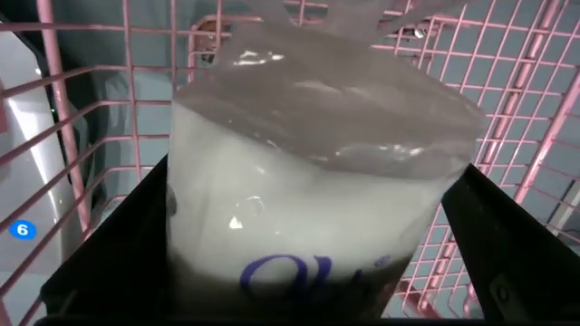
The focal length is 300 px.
For this image, is the surface at <55, 145> less than 20 cm away from the camera?
1. Yes 2. No
=> 2
distance the surface at <33, 68> and the surface at <91, 34>
1. 8.9 cm 2. 19.6 cm
=> 2
Give the 3D distance separating the surface at <140, 79> and the surface at <77, 88>.
1. 19.3 cm 2. 9.5 cm 3. 13.5 cm
=> 3
Report the depth value at the surface at <140, 79>.
1. 71.9 cm 2. 145.7 cm
=> 1
